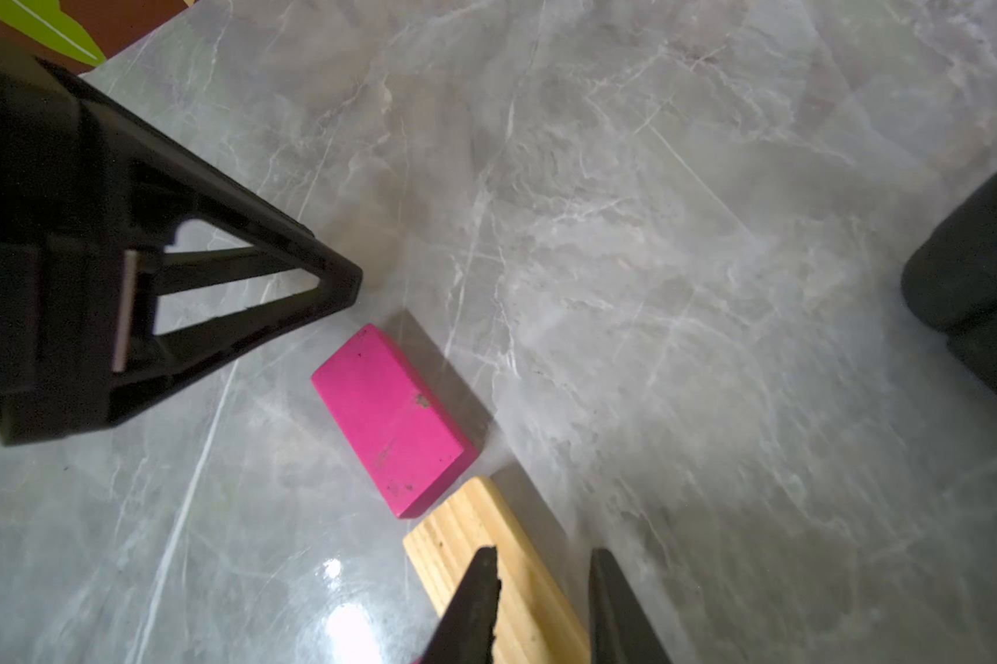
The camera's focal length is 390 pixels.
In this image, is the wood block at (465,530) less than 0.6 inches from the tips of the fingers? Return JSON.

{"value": false}

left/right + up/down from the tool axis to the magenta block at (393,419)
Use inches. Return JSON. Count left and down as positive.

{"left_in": 2.0, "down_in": -0.4}

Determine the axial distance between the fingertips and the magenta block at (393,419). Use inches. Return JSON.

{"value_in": 1.7}

